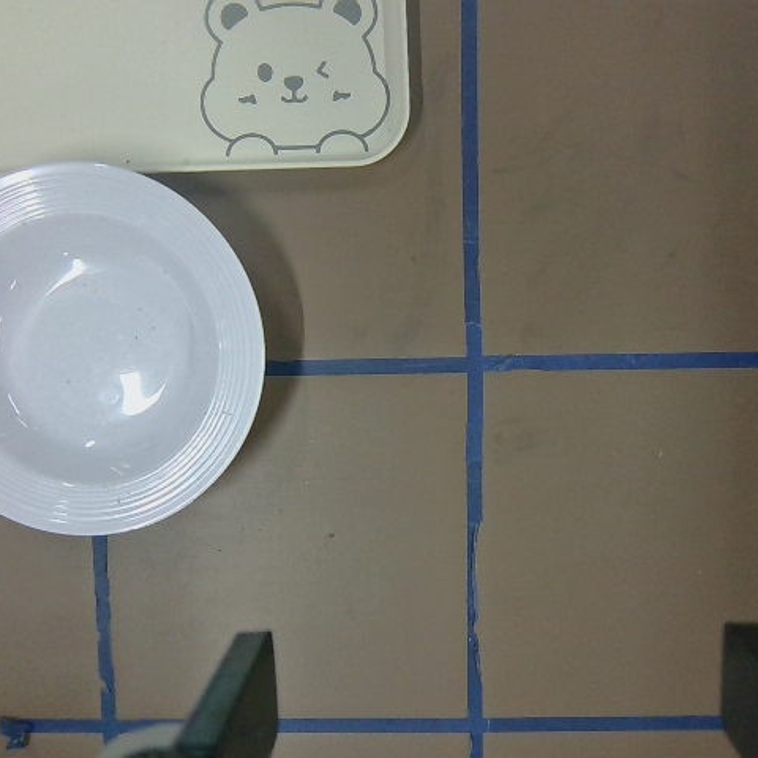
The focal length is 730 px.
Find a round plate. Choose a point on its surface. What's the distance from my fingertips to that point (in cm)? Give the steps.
Where the fingertips would meet: at (493, 643), depth ~ 16.0 cm
Round plate: at (97, 335), depth ~ 46.4 cm
Ahead = object depth - fingertip depth = 46.4 - 16.0 = 30.4 cm
Right of the fingertips ~ -22.8 cm
Down from the fingertips ~ -8.5 cm
Total distance = sqrt(ahead**2 + right**2 + down**2) = sqrt(30.4**2 + (-22.8)**2 + (-8.5)**2) = 38.9 cm
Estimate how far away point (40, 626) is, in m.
0.488
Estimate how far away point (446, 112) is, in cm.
45.3
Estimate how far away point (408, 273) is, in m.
0.463
